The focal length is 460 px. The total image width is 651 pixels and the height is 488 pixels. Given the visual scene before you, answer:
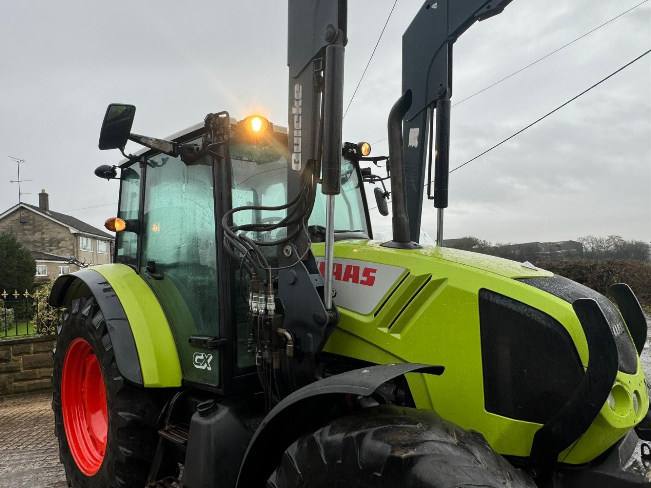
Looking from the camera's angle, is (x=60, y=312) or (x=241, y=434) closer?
(x=241, y=434)

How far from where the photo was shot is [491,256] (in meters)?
2.44

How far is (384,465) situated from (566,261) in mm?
14232

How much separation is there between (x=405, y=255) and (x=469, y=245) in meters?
7.98

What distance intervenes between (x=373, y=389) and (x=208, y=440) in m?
1.15

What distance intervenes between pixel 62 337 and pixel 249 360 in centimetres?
176

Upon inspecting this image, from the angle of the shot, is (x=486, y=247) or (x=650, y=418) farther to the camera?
(x=486, y=247)

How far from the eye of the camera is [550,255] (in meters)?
10.5

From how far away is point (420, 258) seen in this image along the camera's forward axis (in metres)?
2.10

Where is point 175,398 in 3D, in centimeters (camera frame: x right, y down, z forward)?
(-89, 91, 271)

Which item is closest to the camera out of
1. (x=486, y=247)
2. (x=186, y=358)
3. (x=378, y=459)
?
(x=378, y=459)

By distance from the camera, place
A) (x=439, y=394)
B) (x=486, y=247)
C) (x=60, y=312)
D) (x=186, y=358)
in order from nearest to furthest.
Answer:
(x=439, y=394)
(x=186, y=358)
(x=60, y=312)
(x=486, y=247)

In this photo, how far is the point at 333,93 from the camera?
6.29 ft

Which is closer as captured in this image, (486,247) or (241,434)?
(241,434)

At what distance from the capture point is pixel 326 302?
6.73 ft

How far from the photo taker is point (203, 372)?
254 centimetres

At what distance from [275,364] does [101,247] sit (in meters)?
35.9

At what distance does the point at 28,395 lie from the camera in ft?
20.3

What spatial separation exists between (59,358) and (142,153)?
5.48ft

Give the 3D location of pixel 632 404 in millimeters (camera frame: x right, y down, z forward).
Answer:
(1169, 613, 1745)

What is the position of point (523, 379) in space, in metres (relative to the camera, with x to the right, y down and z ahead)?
(0.76, 0.52, 1.75)

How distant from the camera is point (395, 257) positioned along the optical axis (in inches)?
85.4

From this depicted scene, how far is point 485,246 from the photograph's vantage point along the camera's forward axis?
337 inches
